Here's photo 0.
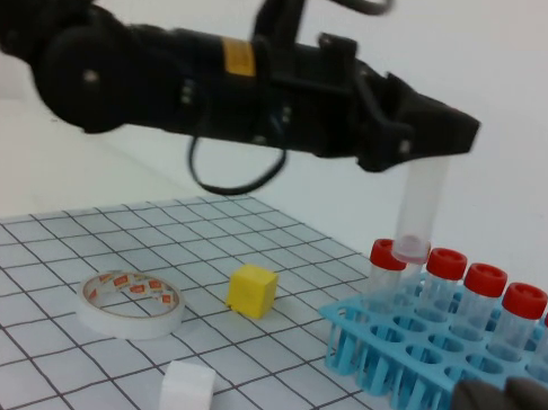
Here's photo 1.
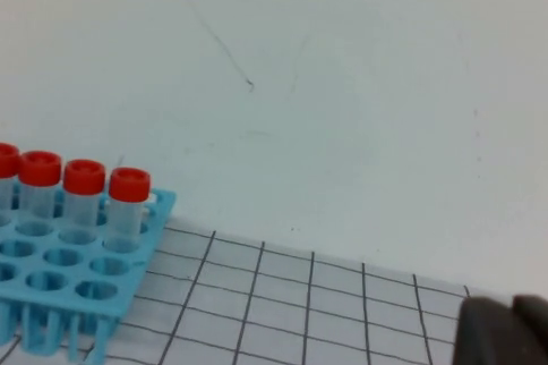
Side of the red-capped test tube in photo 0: right.
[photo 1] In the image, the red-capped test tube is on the left.
